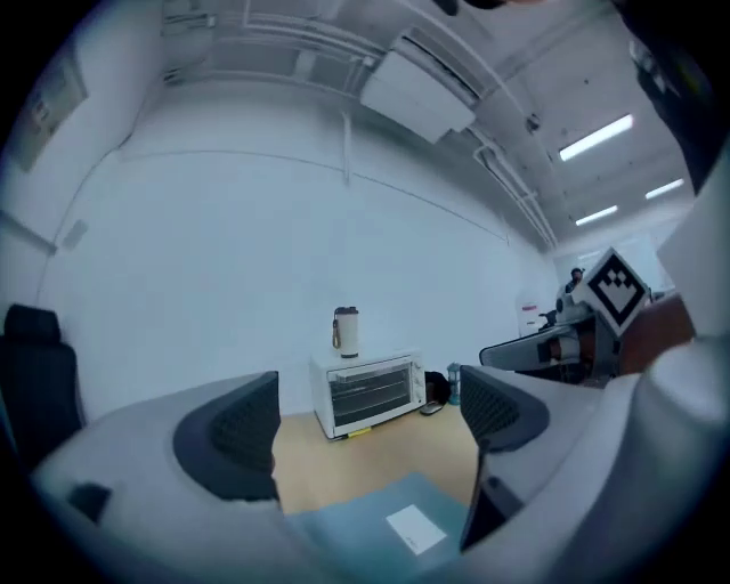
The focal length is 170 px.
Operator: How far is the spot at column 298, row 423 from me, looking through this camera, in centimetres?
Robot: Roughly 57.3 centimetres
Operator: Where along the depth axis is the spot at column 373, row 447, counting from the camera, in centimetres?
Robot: Roughly 43.7 centimetres
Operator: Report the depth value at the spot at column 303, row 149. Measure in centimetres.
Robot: Roughly 93.7 centimetres
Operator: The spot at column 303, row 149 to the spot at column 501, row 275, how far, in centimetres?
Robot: Roughly 244.1 centimetres
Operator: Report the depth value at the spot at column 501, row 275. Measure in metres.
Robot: Roughly 1.874 metres
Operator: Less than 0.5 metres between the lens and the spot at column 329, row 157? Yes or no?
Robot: No
